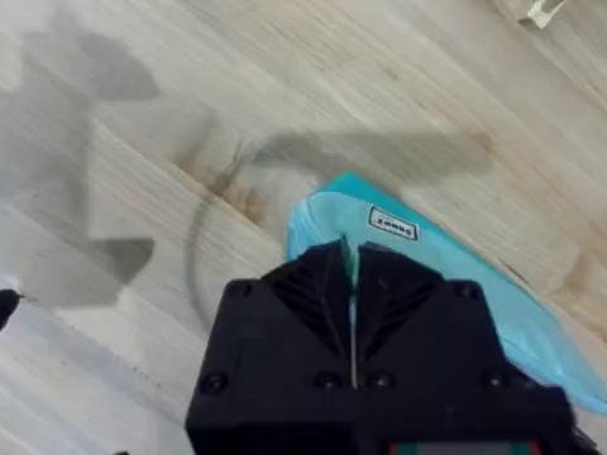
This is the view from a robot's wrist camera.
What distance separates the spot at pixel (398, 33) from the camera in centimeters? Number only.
32.3
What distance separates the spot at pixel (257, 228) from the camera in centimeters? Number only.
34.0
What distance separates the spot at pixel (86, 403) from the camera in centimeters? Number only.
35.6
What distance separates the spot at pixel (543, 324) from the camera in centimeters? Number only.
28.7
